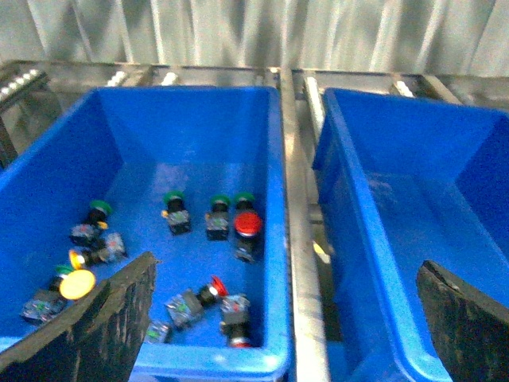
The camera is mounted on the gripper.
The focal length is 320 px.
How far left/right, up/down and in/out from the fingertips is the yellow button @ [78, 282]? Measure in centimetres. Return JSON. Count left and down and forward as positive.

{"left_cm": 23.9, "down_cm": 23.6, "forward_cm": 22.3}

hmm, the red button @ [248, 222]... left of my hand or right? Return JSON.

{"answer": "left"}

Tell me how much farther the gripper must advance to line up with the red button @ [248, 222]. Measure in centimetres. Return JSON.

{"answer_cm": 33.6}

